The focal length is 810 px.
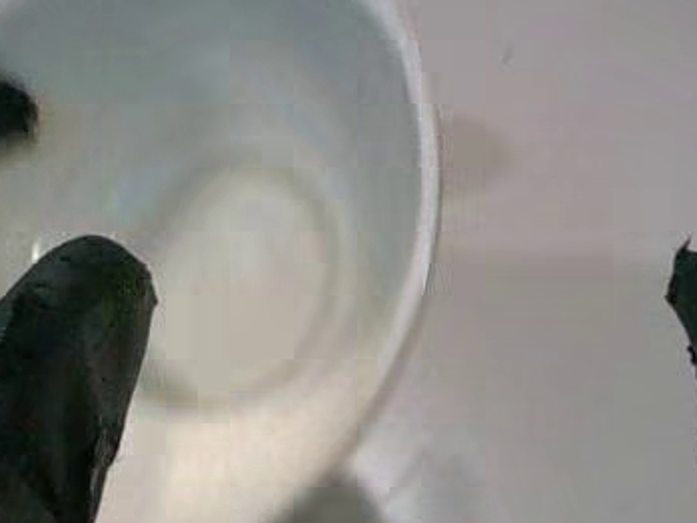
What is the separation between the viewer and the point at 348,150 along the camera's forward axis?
0.206 m

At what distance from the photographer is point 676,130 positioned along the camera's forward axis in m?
0.395

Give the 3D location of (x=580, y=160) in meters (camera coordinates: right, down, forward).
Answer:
(0.109, -0.047, 0.376)

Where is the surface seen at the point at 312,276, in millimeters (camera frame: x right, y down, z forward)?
(-10, 4, 217)

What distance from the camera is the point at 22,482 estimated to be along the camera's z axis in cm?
6.9

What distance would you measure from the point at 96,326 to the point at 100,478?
15 millimetres

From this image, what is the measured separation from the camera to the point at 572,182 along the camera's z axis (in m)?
0.360

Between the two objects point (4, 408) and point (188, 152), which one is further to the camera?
point (188, 152)

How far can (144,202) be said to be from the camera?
0.235 m

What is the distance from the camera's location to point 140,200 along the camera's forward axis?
23.5cm

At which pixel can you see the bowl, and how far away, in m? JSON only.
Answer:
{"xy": [200, 238], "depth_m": 0.231}

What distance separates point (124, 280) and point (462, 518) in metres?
0.159

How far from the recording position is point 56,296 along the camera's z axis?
81 mm

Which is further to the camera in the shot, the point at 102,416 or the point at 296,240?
the point at 296,240

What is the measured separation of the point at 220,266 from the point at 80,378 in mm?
148

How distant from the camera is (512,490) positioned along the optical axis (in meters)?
0.232

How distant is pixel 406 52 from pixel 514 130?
0.243 metres
